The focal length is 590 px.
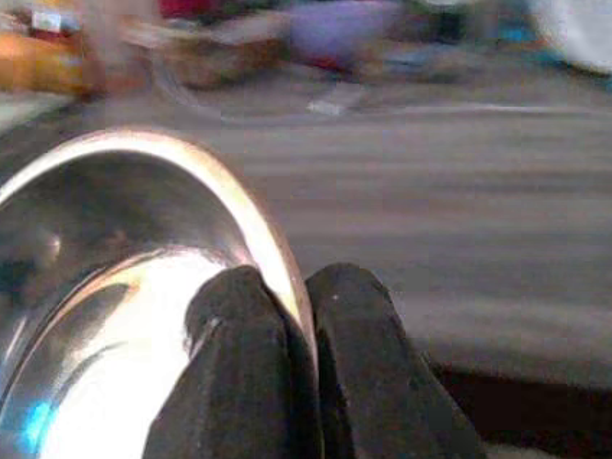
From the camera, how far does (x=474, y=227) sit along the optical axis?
1.113ft

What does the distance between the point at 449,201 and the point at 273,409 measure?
1.069 feet

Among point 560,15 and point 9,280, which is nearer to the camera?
point 9,280

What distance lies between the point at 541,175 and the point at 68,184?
1.113 ft

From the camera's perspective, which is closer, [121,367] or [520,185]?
[121,367]

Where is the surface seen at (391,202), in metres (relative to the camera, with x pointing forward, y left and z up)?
(0.376, -0.053, 0.017)

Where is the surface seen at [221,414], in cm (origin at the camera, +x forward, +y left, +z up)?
(6.1, 0.9, -2.0)

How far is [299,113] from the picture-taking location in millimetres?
578

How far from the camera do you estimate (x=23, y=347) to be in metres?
0.162

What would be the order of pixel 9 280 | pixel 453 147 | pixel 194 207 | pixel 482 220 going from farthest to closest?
pixel 453 147
pixel 482 220
pixel 9 280
pixel 194 207

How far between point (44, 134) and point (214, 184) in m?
0.531

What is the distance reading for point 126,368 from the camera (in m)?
0.146

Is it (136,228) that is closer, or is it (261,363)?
(261,363)

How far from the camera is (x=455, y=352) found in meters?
0.241

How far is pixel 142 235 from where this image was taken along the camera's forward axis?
0.149 meters

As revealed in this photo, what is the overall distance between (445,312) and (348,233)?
0.299ft

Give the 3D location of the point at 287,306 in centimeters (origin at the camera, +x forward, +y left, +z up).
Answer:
(8.4, 0.3, -1.1)

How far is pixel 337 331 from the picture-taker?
0.076m

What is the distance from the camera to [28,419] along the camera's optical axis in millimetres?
156

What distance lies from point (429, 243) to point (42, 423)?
225mm

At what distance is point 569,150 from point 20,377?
0.403 metres

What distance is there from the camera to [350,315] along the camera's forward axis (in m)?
0.079

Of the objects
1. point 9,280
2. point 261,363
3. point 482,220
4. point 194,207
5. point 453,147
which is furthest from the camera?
point 453,147
